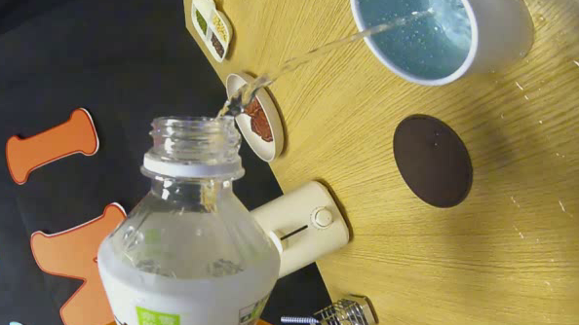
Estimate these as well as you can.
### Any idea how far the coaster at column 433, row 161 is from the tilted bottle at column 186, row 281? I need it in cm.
27.1 cm

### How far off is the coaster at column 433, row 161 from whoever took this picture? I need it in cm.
28.6 cm

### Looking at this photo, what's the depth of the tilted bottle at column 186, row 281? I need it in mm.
75 mm

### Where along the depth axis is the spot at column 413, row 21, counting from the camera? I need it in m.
0.202 m

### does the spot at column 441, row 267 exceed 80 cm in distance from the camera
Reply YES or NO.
NO

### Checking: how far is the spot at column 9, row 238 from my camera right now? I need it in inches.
24.4 in

